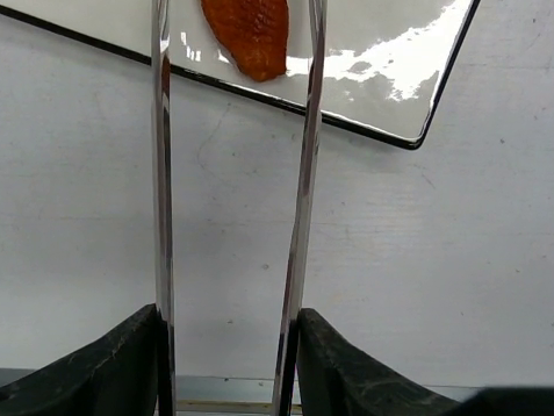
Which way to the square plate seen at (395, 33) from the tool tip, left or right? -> right
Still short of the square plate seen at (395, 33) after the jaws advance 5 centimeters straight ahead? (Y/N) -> Y
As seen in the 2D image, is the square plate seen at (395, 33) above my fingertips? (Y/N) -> Y
